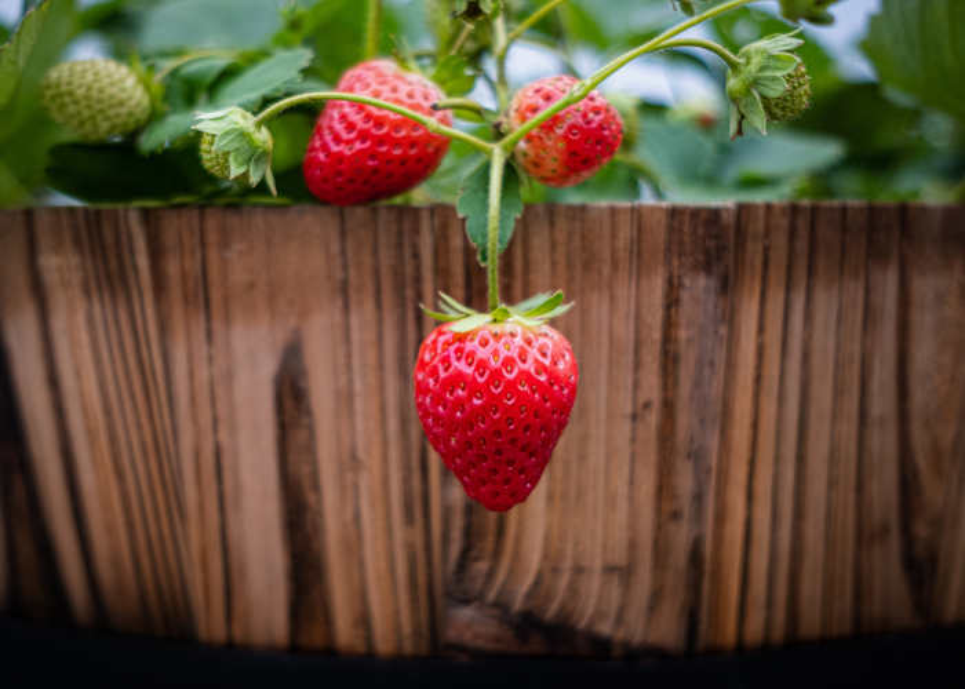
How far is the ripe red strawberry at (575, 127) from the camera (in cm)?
30.4
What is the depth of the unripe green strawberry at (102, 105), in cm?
32.9
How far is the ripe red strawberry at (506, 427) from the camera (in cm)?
29.4
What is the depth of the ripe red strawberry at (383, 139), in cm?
31.4
